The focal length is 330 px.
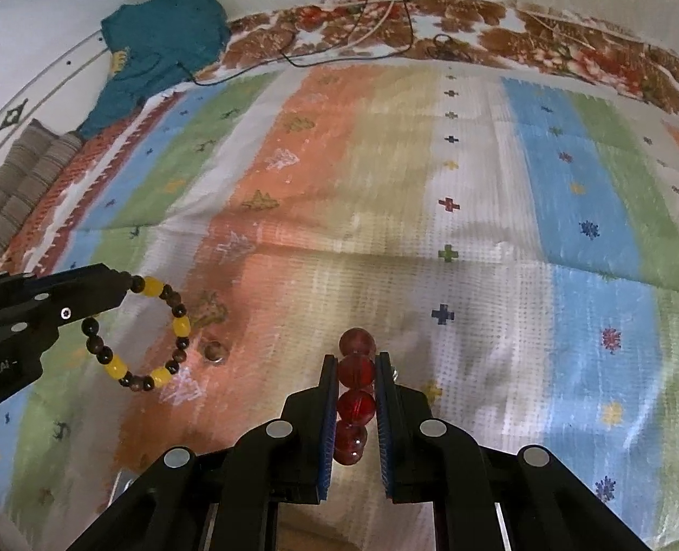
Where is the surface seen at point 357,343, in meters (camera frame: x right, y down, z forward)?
(0.007, 0.026, 0.126)

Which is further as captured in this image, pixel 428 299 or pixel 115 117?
pixel 115 117

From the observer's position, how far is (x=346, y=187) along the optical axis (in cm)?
32.7

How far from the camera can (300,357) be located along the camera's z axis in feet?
0.783

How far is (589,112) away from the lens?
1.189 ft

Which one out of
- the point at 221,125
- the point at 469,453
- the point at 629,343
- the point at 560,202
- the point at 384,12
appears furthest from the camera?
the point at 384,12

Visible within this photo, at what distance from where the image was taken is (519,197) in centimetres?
28.3

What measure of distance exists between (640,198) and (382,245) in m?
0.321

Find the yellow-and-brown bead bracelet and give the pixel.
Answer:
(146, 337)

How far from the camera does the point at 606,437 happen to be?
0.515 ft

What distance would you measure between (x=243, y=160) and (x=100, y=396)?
0.311m

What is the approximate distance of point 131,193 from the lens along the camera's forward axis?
1.336ft

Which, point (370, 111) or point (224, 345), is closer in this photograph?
point (224, 345)

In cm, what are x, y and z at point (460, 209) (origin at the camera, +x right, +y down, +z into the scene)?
(10.9, -6.1, 28.5)

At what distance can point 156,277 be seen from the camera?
0.303 meters

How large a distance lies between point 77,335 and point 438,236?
390 millimetres

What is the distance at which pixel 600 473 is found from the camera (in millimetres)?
144

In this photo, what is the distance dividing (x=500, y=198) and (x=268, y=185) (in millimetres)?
241
